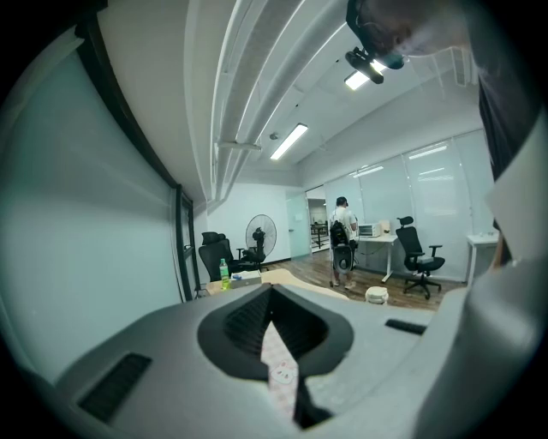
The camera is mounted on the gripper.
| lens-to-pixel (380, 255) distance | 7.5 feet |
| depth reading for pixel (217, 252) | 5.6 feet |
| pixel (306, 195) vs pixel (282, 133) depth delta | 5.9 feet |
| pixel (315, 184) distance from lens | 12.9 feet |
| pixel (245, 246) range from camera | 11.1 feet |
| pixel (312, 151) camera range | 12.5 feet |
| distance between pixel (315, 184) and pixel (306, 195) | 2.0 feet |
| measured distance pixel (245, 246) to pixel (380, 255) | 10.8 feet |
